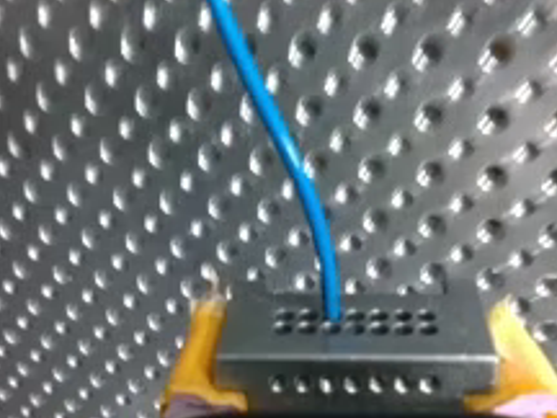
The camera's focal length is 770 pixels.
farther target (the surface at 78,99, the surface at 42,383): The surface at 42,383.
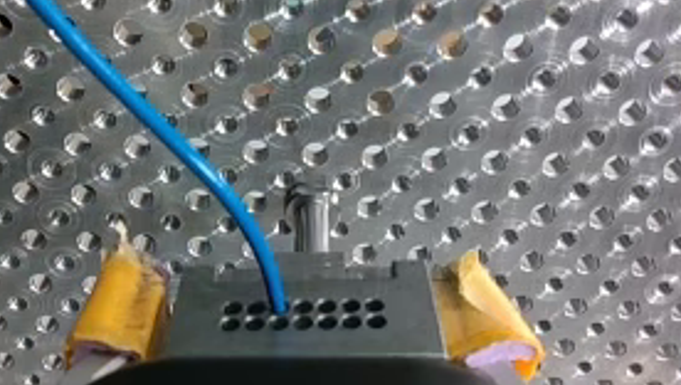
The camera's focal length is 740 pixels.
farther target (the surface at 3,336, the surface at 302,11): The surface at 3,336.
